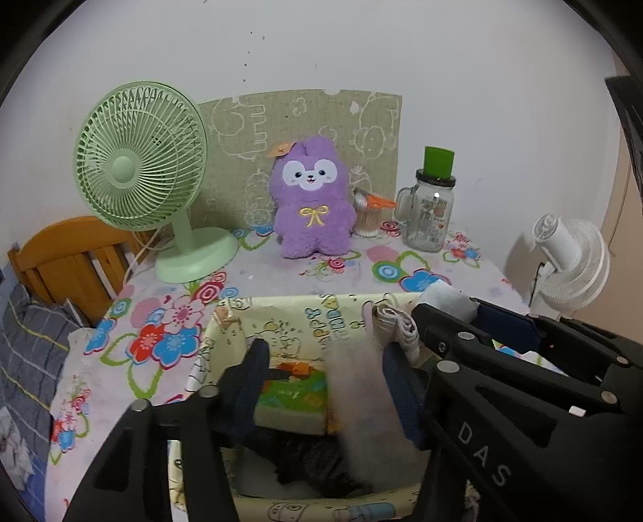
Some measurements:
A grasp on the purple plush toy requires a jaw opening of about 12 cm.
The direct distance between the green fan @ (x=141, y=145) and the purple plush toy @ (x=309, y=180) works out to 26 cm.
